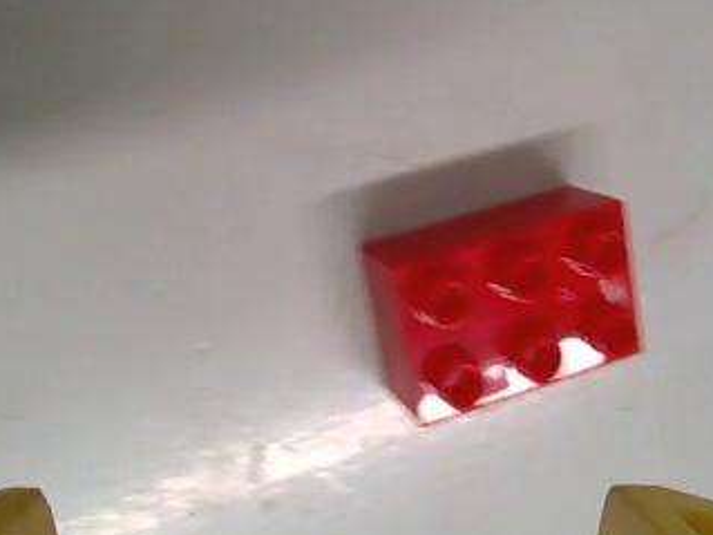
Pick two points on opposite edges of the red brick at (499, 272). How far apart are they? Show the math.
Actual span ≈ 3.6 cm
Edge pixels: (481, 208), (532, 389)
Span in the image = √((532 − 481)² + (389 − 208)²) = 188 px
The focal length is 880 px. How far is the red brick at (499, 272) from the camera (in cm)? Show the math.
Depth = focal length × actual span / span in the image = 880 × 3.6 / 188 = 16.9 cm
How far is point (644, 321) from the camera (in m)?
0.194
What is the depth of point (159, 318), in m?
0.164
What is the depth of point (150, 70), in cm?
15.6
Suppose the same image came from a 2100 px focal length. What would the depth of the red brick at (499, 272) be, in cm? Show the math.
Depth = focal length × actual span / span in the image = 2100 × 3.6 / 188 = 40.2 cm
